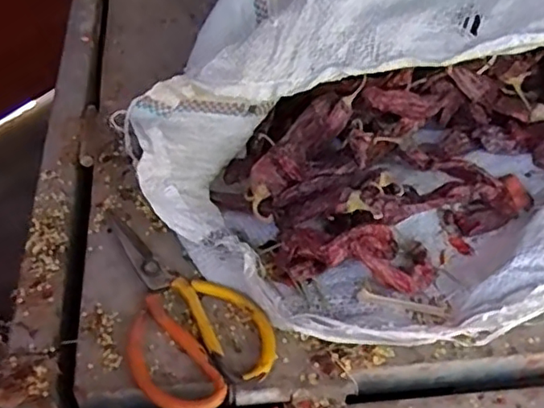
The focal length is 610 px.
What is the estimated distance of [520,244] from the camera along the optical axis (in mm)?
514

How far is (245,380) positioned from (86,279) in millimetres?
160

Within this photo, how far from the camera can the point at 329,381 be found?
0.438 meters

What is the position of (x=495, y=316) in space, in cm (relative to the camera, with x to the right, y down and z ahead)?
(16.5, 8.4, 46.3)

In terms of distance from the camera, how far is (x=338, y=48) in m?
0.504

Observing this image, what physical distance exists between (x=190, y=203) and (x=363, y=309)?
16.1 centimetres

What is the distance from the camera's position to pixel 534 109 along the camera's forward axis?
592 millimetres

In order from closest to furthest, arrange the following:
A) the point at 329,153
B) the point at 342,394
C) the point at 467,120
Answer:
the point at 342,394
the point at 329,153
the point at 467,120

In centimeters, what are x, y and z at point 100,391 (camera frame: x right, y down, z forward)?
(-12.2, 13.3, 42.6)

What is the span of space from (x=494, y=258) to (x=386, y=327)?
126mm

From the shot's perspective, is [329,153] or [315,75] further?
[329,153]

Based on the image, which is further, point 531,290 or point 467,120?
point 467,120

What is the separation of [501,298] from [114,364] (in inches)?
11.61

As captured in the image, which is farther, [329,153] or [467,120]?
[467,120]

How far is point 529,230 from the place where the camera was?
0.524 meters

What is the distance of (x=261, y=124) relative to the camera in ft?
1.860

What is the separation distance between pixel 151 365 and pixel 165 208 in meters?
0.124

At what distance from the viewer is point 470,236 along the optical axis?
21.54 inches

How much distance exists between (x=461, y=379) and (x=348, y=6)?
1.005 feet

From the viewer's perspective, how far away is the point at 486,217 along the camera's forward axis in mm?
545

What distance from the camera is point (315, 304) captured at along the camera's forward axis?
1.563 feet

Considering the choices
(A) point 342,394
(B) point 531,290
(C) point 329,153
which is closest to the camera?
(A) point 342,394

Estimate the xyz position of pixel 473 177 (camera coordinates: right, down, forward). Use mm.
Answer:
(178, -23, 552)
